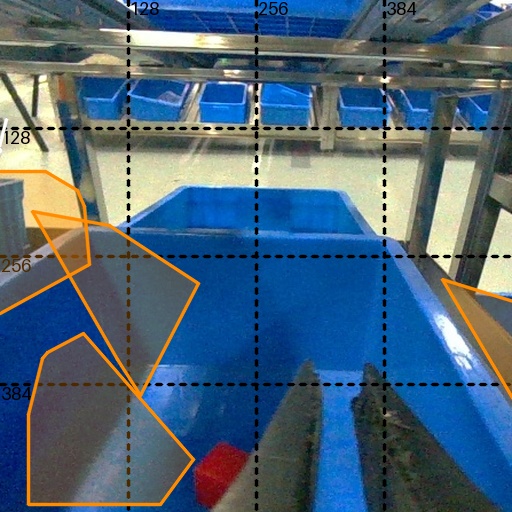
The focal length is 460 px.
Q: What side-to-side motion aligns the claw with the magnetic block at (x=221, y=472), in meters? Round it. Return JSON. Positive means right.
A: {"right_m": -0.07}
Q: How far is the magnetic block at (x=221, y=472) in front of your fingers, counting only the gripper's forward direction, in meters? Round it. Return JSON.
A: {"estimate_m": 0.16}
